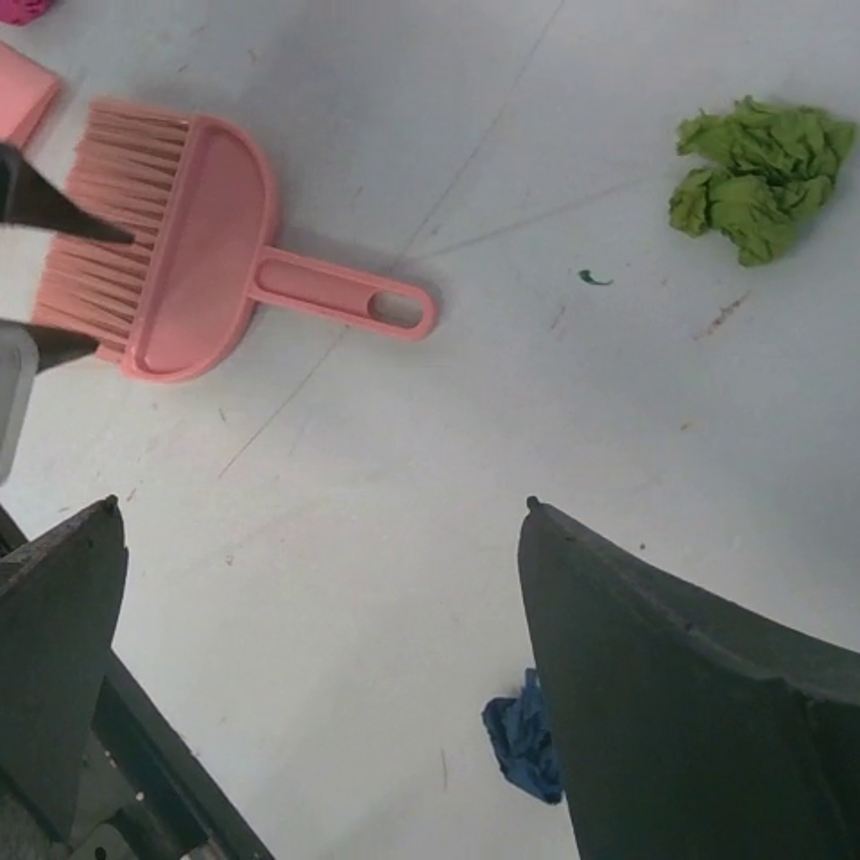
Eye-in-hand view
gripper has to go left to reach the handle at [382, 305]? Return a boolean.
False
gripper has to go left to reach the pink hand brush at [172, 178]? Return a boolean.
True
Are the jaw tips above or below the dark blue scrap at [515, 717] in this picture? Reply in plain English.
In the picture, the jaw tips are above the dark blue scrap at [515, 717].
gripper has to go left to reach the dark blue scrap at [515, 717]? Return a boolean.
False
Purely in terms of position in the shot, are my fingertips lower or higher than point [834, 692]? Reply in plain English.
In the shot, the fingertips appear higher than point [834, 692].
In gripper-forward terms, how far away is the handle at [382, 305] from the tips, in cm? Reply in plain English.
Depth-wise, along the approach, the handle at [382, 305] lies in front of the fingers by 15.6 centimetres.
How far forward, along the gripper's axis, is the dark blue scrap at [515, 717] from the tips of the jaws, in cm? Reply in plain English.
Depth-wise, along the approach, the dark blue scrap at [515, 717] lies in front of the fingers by 0.7 centimetres.
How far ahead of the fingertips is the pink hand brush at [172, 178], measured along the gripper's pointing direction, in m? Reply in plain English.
To be level with the pink hand brush at [172, 178], the gripper must still advance 0.230 metres.
